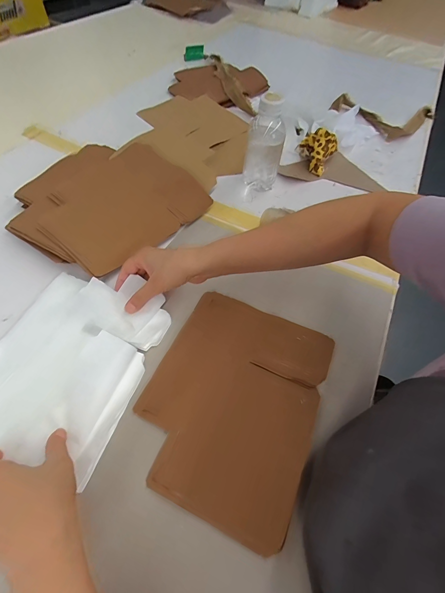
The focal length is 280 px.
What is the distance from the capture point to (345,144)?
68.3 cm

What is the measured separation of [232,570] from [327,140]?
0.708m

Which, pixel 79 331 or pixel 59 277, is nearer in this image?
pixel 79 331

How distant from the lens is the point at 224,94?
78.7 centimetres

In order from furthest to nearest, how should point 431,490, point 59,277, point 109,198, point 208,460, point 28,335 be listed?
point 109,198 → point 59,277 → point 28,335 → point 208,460 → point 431,490

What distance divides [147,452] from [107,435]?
0.048 metres

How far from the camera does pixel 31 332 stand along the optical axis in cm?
37.2

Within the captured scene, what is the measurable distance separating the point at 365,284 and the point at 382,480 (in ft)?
1.021

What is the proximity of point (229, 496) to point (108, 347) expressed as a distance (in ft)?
0.684

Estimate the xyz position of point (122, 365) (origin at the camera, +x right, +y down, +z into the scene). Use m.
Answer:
(-0.121, 0.084, 0.345)

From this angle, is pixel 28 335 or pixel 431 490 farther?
pixel 28 335

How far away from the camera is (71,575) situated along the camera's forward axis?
0.194 meters

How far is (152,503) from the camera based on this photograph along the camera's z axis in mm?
292

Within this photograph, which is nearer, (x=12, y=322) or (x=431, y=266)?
(x=431, y=266)

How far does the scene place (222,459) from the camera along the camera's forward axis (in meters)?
0.312

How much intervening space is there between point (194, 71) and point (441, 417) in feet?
3.377

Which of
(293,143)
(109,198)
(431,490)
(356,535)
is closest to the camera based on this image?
(431,490)

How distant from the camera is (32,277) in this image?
424 mm

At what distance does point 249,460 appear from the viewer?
31.4cm

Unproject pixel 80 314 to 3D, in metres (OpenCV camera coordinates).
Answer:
(-0.194, 0.024, 0.387)

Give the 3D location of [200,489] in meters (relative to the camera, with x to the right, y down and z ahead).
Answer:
(-0.022, 0.199, 0.293)

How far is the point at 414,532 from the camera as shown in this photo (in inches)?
7.20

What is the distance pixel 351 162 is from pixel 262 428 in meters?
0.639
